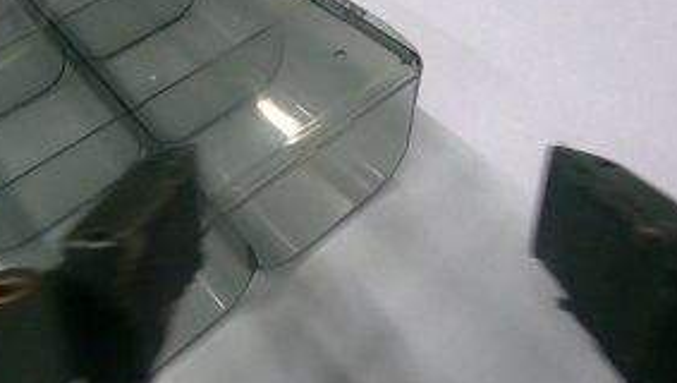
Report the depth value at the box at column 108, row 75. A rough figure will do. -> Around 200 mm
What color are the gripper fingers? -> The gripper fingers are black.
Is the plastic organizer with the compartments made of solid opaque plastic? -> No, it's see-through.
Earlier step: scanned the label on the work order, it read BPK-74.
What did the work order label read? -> The work order label read BPK-74.
Report the depth value at the point at column 647, row 321. A rough figure will do. -> Around 74 mm
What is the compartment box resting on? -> The box is resting on a white surface.
